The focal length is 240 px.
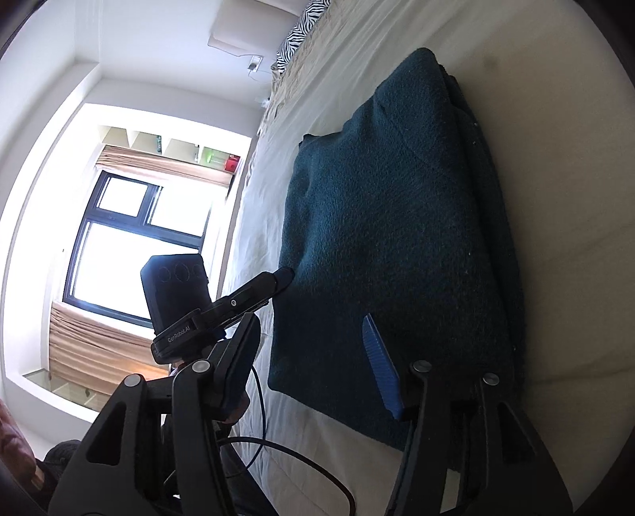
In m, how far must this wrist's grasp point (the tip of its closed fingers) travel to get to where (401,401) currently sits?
0.071

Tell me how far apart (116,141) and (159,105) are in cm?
107.2

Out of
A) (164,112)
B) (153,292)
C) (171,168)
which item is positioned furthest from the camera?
(171,168)

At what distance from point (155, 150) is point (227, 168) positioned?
1045 millimetres

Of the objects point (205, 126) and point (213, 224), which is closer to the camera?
point (205, 126)

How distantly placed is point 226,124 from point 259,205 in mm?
1938

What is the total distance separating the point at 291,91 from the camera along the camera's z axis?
880 mm

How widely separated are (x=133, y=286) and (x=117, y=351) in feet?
2.708

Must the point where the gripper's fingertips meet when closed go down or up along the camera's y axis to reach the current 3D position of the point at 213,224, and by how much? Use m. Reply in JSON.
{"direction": "up", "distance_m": 0.443}

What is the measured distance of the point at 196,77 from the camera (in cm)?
179.5

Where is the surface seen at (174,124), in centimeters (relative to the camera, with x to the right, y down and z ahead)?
(-144.1, -138.0, 199.6)

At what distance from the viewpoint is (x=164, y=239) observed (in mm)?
2679

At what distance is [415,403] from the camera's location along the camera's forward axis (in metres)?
0.062

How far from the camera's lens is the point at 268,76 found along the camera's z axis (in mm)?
1759

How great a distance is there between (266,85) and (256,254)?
6.726 ft

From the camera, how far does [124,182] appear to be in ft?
8.155

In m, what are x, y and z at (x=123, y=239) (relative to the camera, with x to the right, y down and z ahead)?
(-2.382, -0.229, 2.426)

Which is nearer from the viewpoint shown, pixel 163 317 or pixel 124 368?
pixel 163 317

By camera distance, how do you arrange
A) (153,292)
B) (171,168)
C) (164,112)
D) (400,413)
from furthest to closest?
(171,168) → (164,112) → (153,292) → (400,413)

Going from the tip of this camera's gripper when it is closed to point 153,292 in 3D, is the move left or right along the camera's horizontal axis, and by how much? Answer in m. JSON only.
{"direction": "left", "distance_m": 0.136}

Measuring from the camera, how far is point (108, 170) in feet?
7.505

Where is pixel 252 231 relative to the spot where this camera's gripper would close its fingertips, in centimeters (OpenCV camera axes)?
(-19.0, -11.8, 63.1)

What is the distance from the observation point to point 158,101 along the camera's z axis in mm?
1813

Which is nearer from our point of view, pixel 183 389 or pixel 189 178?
pixel 183 389

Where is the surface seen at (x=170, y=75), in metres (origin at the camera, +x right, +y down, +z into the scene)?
(-1.477, -1.897, 1.717)

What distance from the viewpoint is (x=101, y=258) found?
2.247 meters

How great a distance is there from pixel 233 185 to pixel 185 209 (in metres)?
0.973
